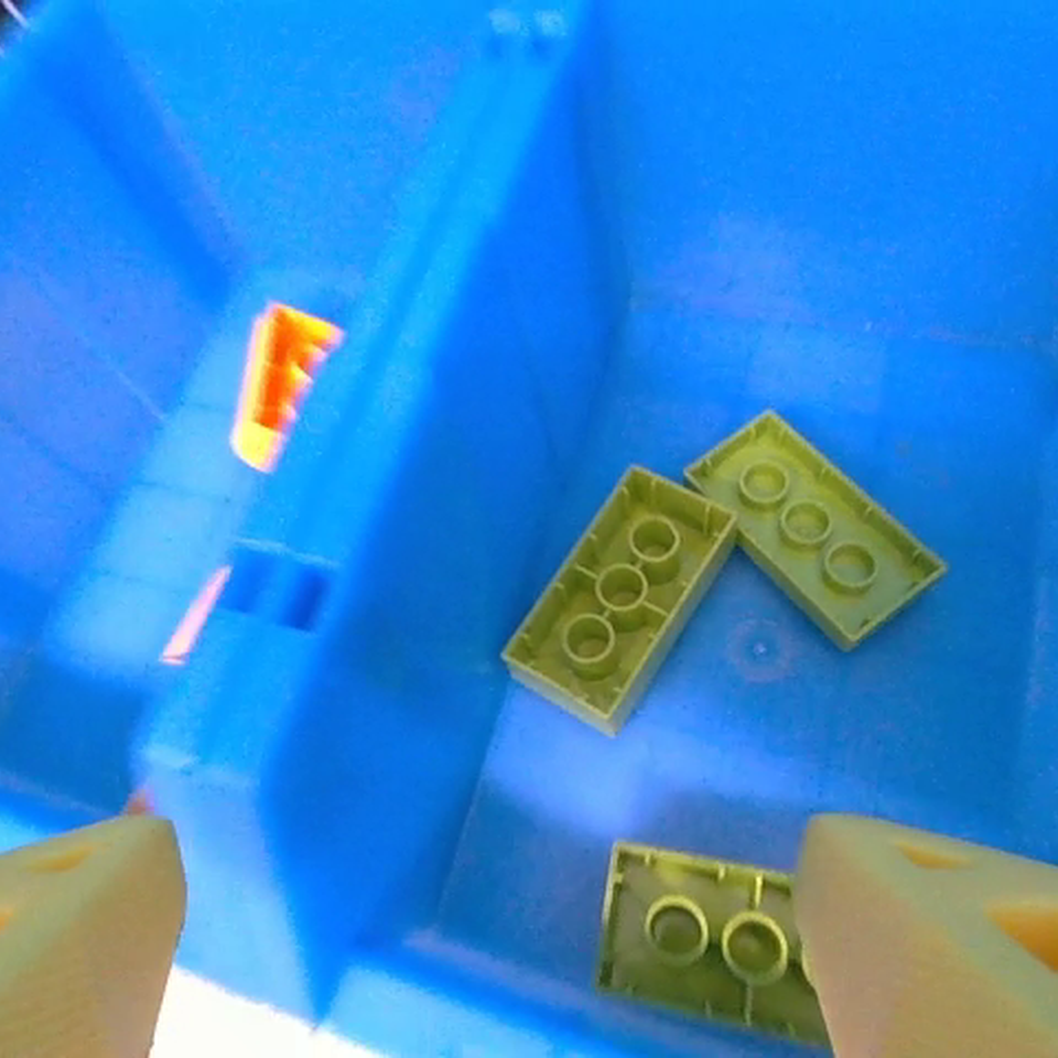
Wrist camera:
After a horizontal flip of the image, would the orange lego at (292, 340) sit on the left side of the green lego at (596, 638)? no
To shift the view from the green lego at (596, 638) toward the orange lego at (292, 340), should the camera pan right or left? left
